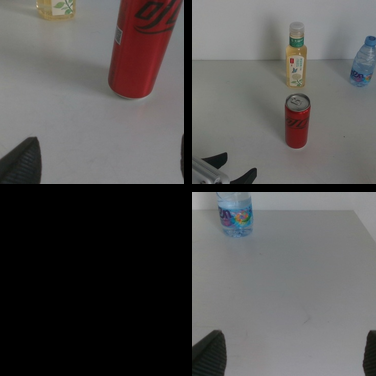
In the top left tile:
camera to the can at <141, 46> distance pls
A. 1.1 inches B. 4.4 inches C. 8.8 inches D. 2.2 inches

C. 8.8 inches

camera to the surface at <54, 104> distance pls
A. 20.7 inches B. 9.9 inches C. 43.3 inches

B. 9.9 inches

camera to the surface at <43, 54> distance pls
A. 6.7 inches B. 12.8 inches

B. 12.8 inches

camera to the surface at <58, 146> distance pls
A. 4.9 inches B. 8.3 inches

B. 8.3 inches

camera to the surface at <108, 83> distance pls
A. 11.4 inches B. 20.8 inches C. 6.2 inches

A. 11.4 inches

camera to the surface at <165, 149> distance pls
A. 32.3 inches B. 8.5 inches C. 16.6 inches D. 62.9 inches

B. 8.5 inches

